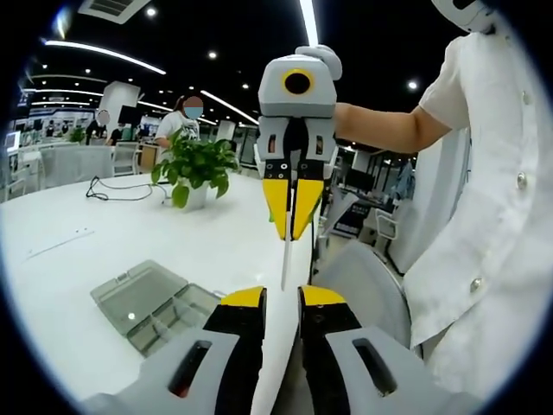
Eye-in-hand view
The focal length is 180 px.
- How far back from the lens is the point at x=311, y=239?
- about 695 mm
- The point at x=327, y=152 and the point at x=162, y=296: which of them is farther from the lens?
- the point at x=162, y=296
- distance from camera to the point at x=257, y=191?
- about 1306 mm
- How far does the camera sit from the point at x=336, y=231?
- about 2897 mm
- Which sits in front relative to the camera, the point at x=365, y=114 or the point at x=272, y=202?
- the point at x=272, y=202
